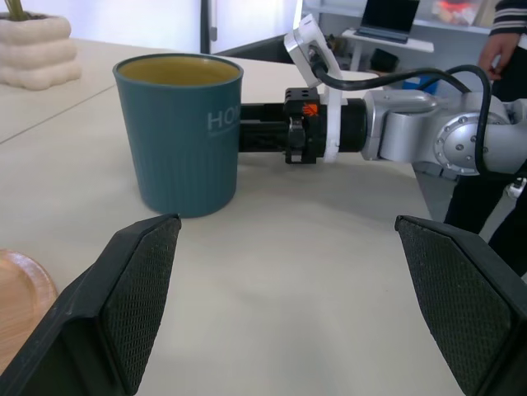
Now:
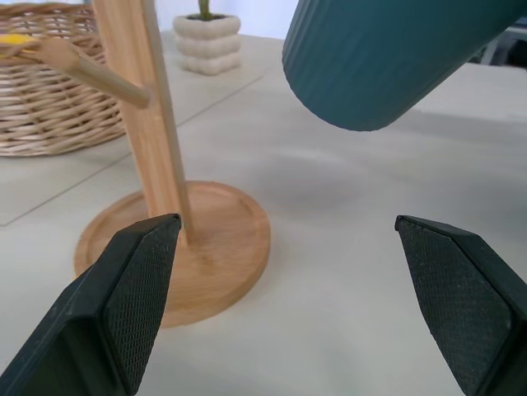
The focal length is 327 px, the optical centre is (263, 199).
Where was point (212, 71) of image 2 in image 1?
[37, 84]
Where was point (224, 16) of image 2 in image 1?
[45, 17]
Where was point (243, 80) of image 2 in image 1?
[81, 94]
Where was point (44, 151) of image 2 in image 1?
out of view
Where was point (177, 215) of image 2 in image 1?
on the gripper
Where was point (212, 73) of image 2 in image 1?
[39, 87]
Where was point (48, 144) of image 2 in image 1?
out of view
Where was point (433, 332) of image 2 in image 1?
on the gripper
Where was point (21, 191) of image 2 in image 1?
out of view
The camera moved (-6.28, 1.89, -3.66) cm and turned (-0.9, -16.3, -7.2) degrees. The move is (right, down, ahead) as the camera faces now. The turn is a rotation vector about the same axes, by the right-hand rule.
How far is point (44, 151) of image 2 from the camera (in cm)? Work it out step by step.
In image 1: out of view, so can't triangulate
Estimated depth ≈ 31.3 cm
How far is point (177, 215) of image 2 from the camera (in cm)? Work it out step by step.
In image 1: it moves with the camera, so can't triangulate
Estimated depth ≈ 10.3 cm
